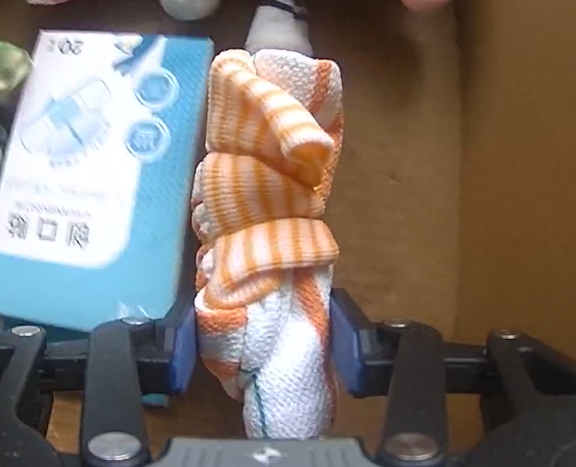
Which is farther from the spot the photo was taken from, the cardboard box near (564, 59) or the blue mask box near (97, 181)?
A) the blue mask box B) the cardboard box

A) the blue mask box

From this vantage point, how far off is the orange-and-white striped cloth near (266, 167)?
A) 129mm B) 261mm C) 64mm

A) 129mm

What distance separates point (204, 62) from the orange-and-white striped cloth near (266, 167)?
A) 173mm B) 65mm C) 106mm

B) 65mm

Can you tell how far point (520, 19) is from the camera?
A) 263mm B) 155mm

B) 155mm

camera to point (569, 372) distance pls
A) 84mm B) 120mm C) 243mm D) 170mm

A) 84mm

Camera-to-point (339, 44) range?
A) 112mm B) 367mm C) 203mm D) 663mm

C) 203mm

